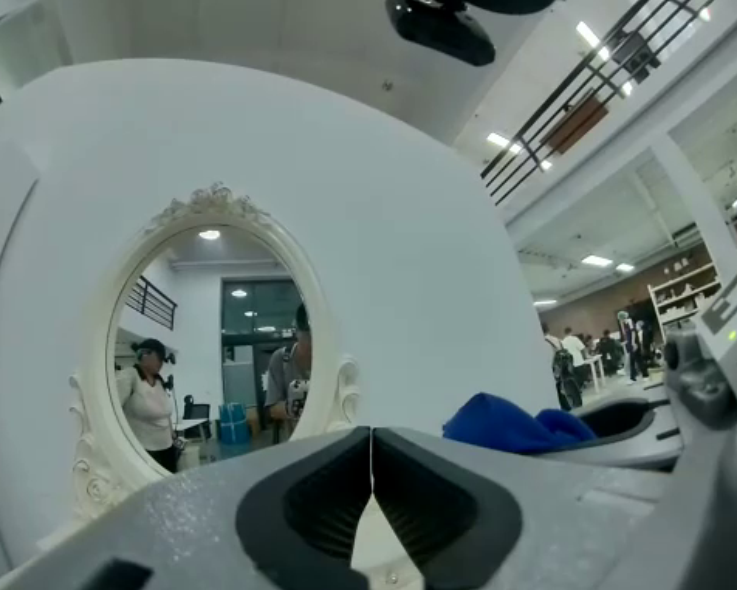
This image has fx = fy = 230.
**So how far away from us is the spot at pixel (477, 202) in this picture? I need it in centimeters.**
About 90.5cm

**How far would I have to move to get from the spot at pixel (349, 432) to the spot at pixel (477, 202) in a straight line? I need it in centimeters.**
About 104.0cm

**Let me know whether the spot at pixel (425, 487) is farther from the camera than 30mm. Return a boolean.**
True

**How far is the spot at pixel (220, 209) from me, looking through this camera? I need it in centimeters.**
About 49.6cm

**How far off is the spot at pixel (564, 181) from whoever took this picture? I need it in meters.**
About 2.022m

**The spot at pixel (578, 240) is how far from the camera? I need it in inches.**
About 123.4in

